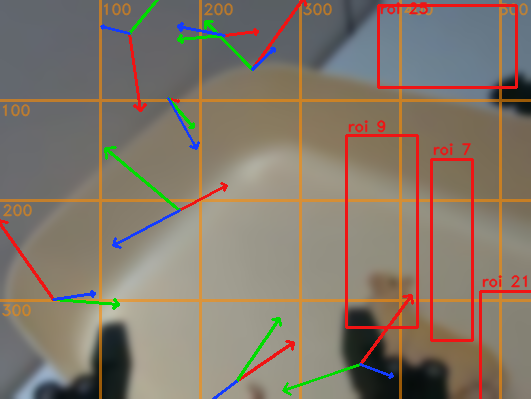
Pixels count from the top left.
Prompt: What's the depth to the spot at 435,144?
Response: 32.2 cm

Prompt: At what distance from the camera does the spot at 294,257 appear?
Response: 35.1 cm

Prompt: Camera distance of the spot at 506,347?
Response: 28.2 cm

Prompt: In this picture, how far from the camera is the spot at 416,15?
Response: 54.5 cm

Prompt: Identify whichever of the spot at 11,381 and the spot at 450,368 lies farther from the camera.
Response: the spot at 11,381

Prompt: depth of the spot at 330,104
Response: 35.4 cm

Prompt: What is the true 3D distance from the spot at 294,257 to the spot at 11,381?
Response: 20.8 cm

